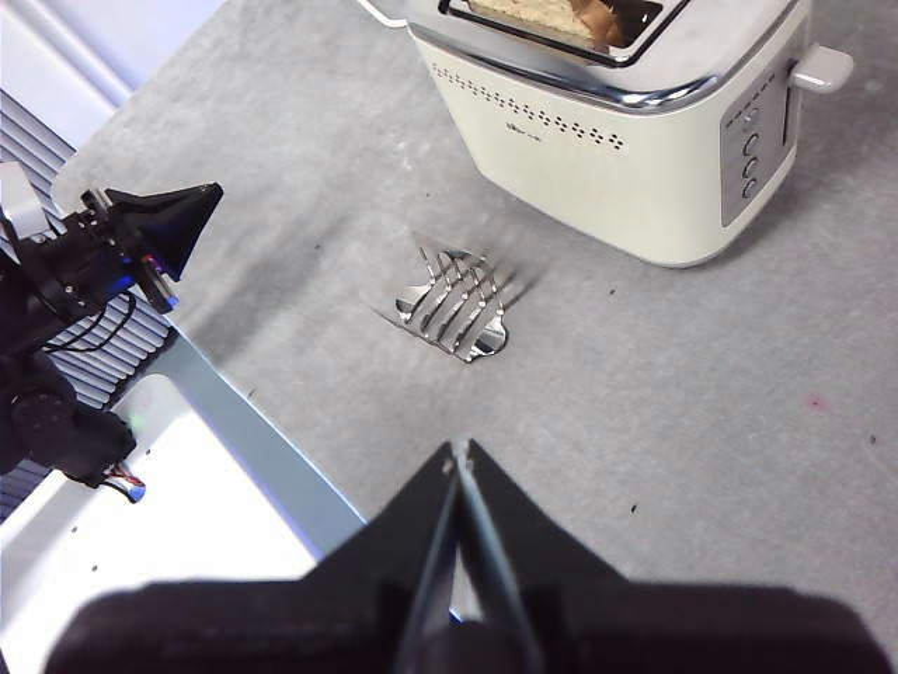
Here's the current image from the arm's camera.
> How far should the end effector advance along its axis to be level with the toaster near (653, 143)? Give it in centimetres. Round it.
26 cm
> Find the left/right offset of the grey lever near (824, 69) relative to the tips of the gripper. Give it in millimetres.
Right by 200 mm
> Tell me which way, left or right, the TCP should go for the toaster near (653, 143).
Right
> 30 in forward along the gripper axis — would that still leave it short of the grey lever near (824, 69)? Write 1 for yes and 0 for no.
0
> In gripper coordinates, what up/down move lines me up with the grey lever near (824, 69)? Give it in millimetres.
Up by 82 mm
